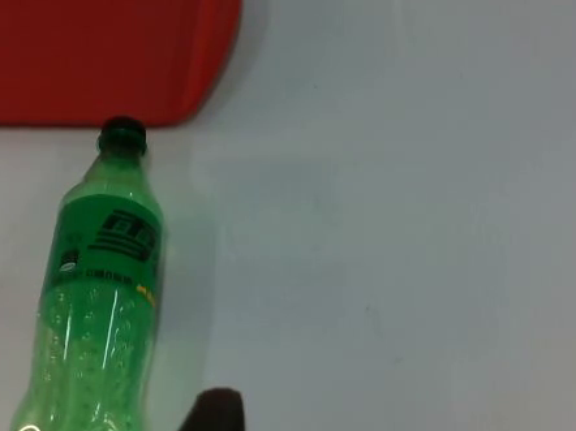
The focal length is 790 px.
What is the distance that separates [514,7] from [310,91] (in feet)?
0.64

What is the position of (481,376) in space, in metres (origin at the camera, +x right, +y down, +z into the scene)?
(0.106, 0.089, 0.438)

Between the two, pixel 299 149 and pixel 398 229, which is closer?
pixel 398 229

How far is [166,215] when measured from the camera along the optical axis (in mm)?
519

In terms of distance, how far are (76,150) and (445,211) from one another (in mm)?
258

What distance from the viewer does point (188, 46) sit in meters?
0.63

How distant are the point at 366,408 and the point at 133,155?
0.21m

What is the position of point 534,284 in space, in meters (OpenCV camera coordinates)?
(0.147, 0.041, 0.477)

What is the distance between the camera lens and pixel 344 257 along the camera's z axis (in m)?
0.49

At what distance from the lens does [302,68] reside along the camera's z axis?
0.61 metres

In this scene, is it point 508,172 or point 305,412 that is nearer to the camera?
point 305,412

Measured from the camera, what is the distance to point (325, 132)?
567 millimetres

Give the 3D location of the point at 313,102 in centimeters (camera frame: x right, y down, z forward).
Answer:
(1.9, -8.4, 58.7)

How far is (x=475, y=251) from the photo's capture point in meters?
0.49

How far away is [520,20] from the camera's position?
2.116 feet

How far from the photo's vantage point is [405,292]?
475mm

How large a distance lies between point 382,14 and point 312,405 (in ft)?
1.17

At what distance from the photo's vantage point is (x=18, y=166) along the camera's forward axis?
0.55m

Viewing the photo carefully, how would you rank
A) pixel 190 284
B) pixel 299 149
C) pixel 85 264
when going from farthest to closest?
pixel 299 149 → pixel 190 284 → pixel 85 264

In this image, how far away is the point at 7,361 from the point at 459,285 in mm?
266

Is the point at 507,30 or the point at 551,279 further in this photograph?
the point at 507,30

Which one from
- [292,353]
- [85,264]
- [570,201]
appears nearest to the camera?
[85,264]

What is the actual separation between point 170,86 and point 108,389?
27.5cm
